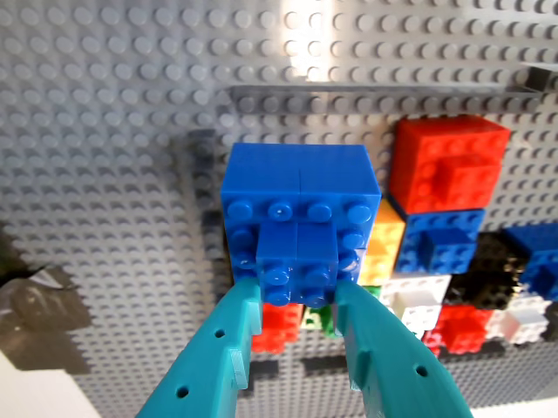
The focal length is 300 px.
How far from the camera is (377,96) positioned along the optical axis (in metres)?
0.100

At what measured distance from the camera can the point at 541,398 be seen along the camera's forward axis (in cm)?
28.2

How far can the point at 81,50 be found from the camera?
9.3 centimetres

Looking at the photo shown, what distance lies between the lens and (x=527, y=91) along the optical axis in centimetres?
10.7

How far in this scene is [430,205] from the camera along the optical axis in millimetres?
112

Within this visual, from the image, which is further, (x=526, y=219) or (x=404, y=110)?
(x=526, y=219)

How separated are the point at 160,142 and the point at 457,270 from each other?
0.120m

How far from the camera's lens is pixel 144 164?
114mm

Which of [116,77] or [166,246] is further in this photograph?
[166,246]

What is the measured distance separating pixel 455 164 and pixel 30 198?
6.07 inches

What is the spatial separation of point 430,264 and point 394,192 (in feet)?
0.101

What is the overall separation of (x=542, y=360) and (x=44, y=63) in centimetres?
35.0

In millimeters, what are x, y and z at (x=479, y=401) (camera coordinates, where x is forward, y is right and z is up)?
(266, 172, -171)

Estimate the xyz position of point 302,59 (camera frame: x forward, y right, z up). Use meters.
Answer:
(0.100, 0.006, 0.048)

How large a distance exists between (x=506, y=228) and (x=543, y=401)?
0.271 meters

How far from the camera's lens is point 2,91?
0.098m

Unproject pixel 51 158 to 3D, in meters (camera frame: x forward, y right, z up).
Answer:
(0.110, -0.084, 0.017)

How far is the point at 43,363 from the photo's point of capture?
0.179 m

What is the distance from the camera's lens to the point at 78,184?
117 millimetres
